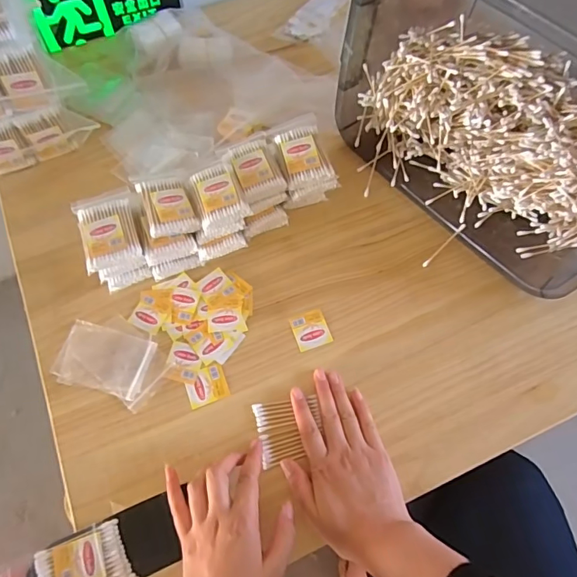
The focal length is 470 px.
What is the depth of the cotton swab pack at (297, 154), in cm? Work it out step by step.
Edge pixels: (298, 117), (325, 191)
Physical span ≈ 9.6 cm
Span in the image = √((325 − 298)² + (191 − 117)²) = 79 px
Distance from the camera = focal length × physical span / span in the image = 470 × 9.6 / 79 = 57.1 cm
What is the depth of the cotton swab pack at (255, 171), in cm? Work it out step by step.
Edge pixels: (243, 142), (268, 199)
Physical span ≈ 7.3 cm
Span in the image = √((268 − 243)² + (199 − 142)²) = 62 px
Distance from the camera = focal length × physical span / span in the image = 470 × 7.3 / 62 = 55.3 cm
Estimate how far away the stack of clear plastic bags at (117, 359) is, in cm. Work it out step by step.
Edge pixels: (66, 339), (160, 383)
Physical span ≈ 11.5 cm
Span in the image = √((160 − 66)² + (383 − 339)²) = 104 px
Distance from the camera = focal length × physical span / span in the image = 470 × 11.5 / 104 = 52.0 cm
